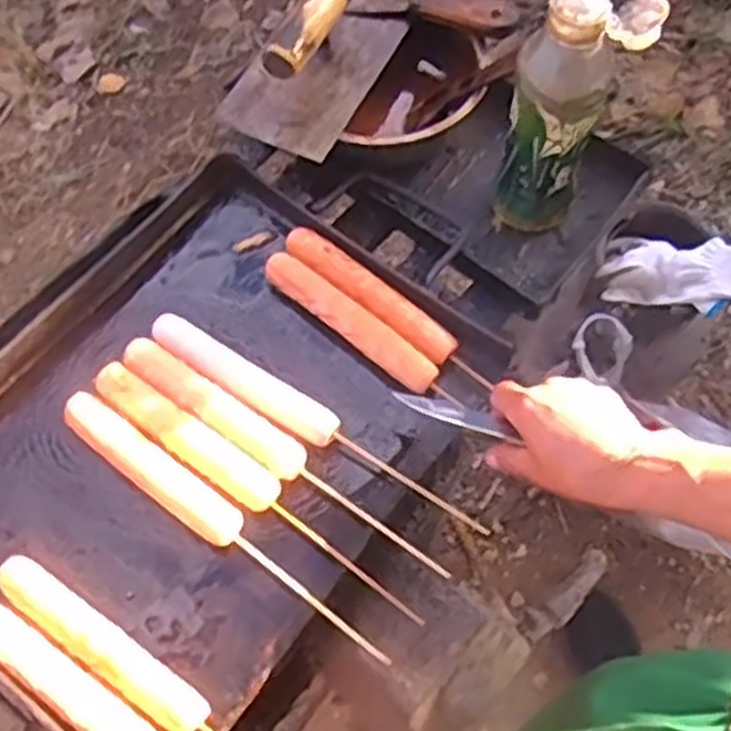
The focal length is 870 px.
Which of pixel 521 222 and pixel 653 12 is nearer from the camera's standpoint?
pixel 653 12

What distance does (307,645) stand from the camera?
2.166 feet

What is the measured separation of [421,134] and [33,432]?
0.378m

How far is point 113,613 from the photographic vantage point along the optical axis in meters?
0.583

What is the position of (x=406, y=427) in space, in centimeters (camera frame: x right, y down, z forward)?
(3.2, 4.8, 67.3)

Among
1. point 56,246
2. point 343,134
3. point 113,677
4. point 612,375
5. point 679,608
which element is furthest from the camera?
point 56,246

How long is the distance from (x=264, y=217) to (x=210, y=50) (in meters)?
1.055

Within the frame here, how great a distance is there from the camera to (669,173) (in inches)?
60.55

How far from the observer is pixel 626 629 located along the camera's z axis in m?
1.245

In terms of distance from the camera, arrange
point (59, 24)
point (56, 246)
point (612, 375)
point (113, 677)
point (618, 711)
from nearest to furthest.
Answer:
point (113, 677), point (618, 711), point (612, 375), point (56, 246), point (59, 24)

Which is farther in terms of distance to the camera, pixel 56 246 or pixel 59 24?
pixel 59 24

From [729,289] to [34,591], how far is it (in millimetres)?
803

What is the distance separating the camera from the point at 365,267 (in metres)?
0.676

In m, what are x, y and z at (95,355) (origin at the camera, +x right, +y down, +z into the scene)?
(-0.205, -0.008, 0.664)

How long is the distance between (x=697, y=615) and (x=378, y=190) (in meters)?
0.854

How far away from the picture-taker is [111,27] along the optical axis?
5.621 ft

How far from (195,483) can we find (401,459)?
160mm

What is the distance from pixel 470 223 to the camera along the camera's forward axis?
745 mm

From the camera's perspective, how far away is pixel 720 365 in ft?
4.633

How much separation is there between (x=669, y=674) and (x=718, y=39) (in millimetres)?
1371

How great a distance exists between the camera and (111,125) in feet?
5.313

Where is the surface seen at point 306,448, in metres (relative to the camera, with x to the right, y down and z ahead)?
(-0.042, 0.060, 0.631)

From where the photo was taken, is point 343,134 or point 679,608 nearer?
point 343,134
